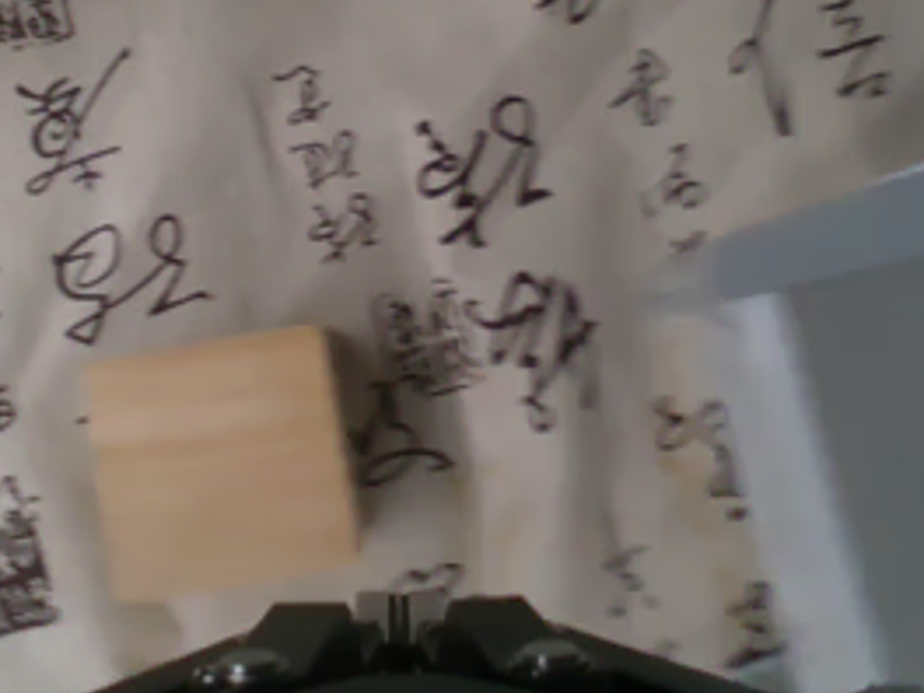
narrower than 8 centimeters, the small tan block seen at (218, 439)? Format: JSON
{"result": true}
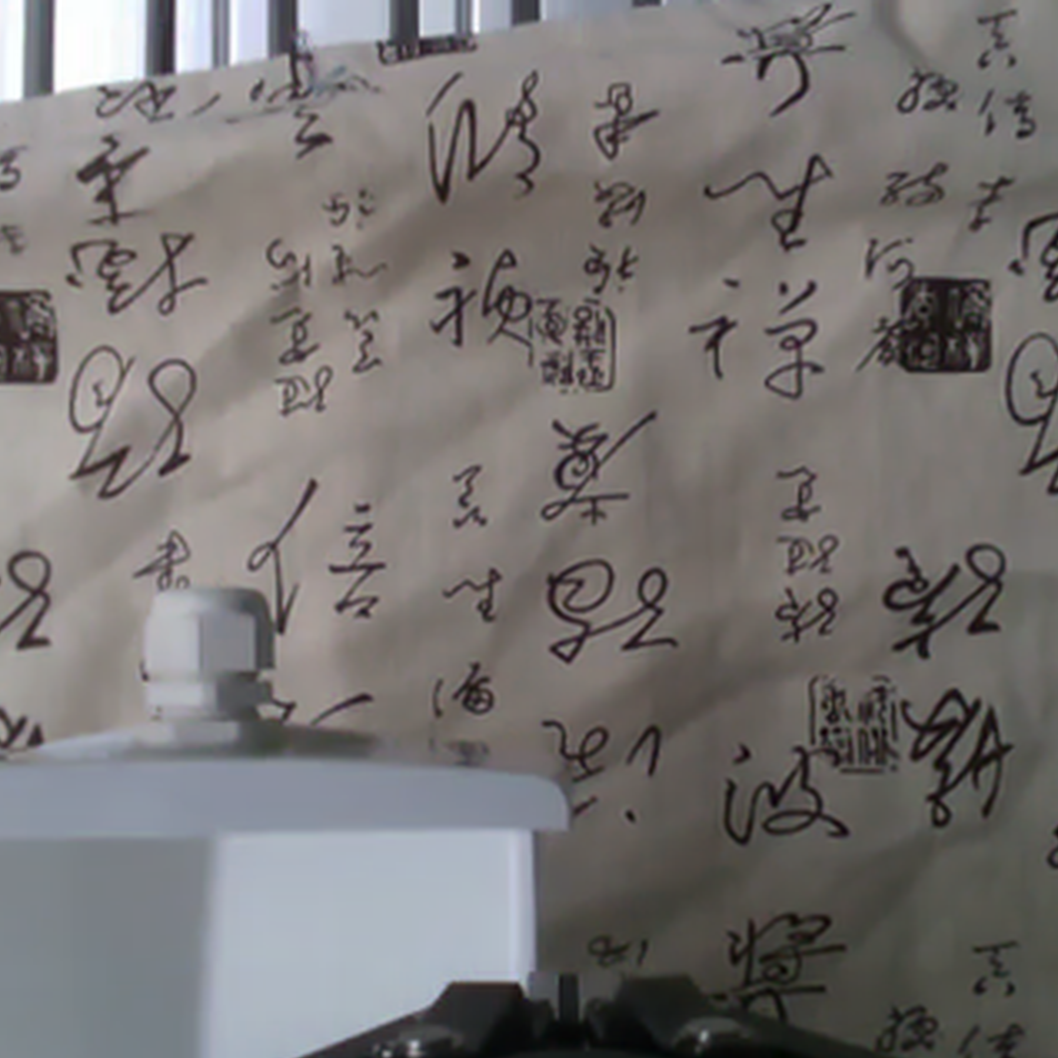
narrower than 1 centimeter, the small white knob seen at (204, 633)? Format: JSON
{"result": false}
